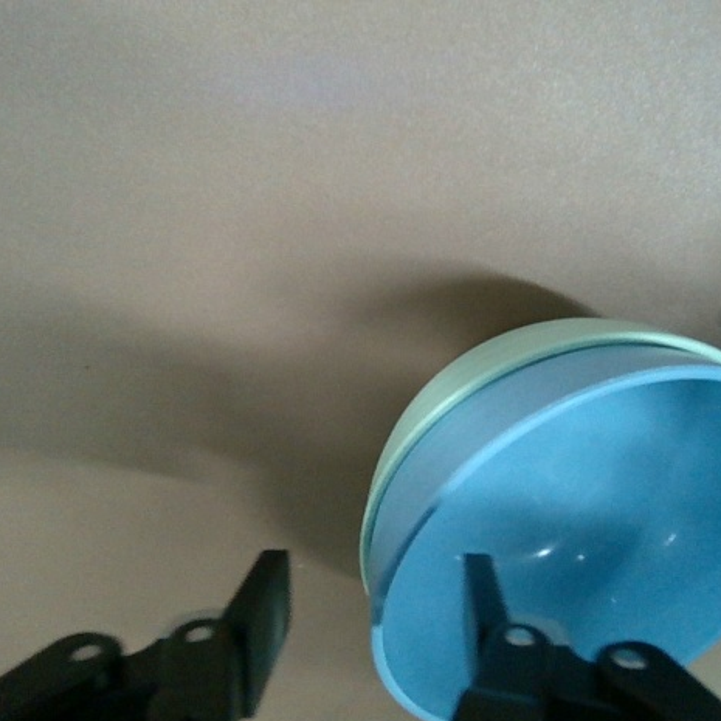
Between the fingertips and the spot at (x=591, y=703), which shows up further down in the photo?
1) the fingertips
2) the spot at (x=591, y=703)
2
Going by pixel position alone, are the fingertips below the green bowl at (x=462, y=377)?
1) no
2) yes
2
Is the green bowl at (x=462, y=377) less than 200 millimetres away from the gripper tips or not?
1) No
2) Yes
2
